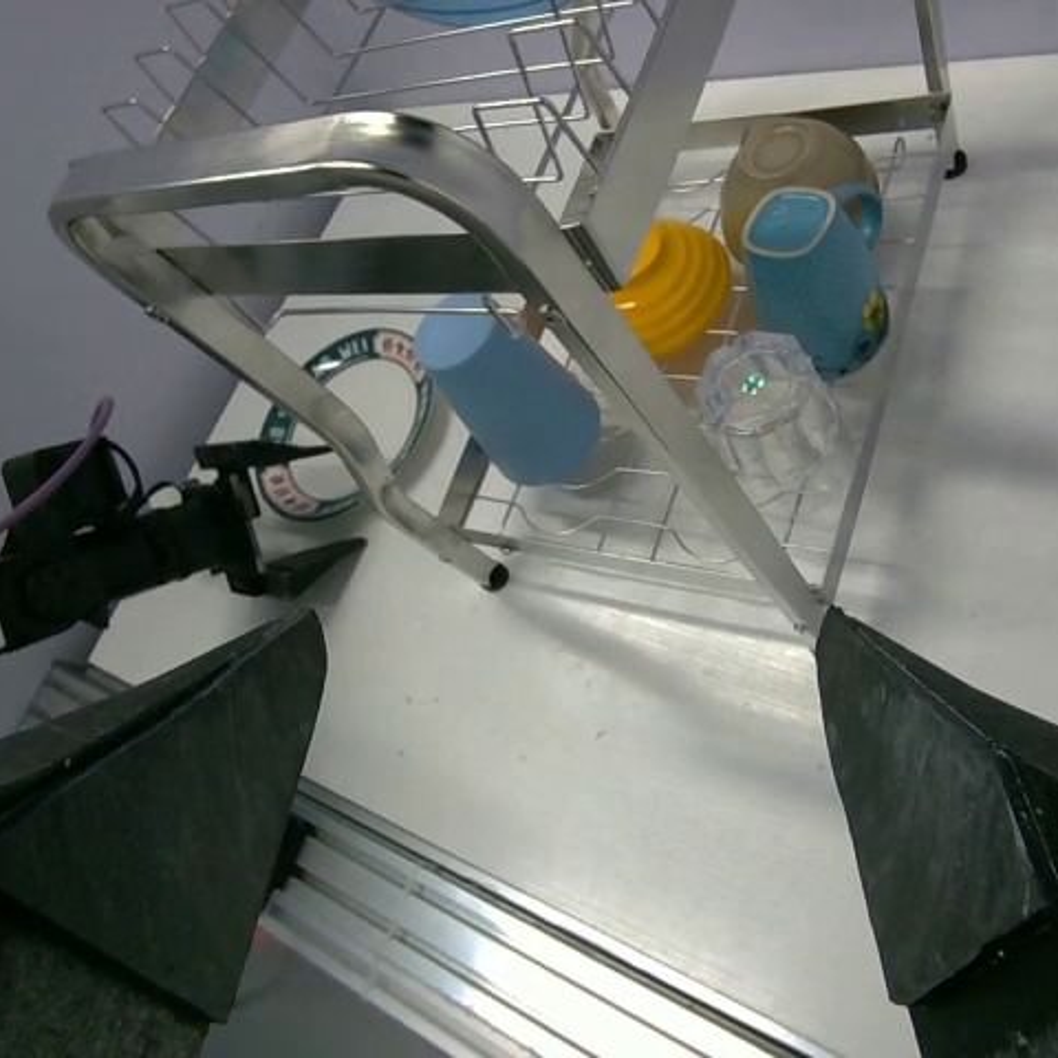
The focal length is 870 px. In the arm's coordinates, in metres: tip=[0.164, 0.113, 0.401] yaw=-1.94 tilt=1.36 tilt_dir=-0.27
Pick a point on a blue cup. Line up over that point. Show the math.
Blue cup: at (812, 274)
Where the gripper would land: (908, 853)
Gap right in the image ≈ 0.012 m, ignoring height (the point only appears left of the landing spot because of the viewpoint)
Gap up in the image ≈ 0.291 m
Image right, in the arm's axes = (cos(yaw), sin(yaw)) = (cos(-1.94), sin(-1.94)) = (-0.361, -0.933)
Image up, in the arm's axes = (-sin(yaw), cos(yaw)) = (0.933, -0.361)
Move = gap right × image right + gap up × image up = 0.012 × (-0.361, -0.933) + 0.291 × (0.933, -0.361) = (0.267, -0.116) m
New position = tip + move = (0.164, 0.113) + (0.267, -0.116) = (0.431, -0.003) m
Distance to move = √(0.267² + (-0.116)²) = 0.291 m
Lined up before moving (within 0.02 m)? 0.291 ≥ 0.02, so no
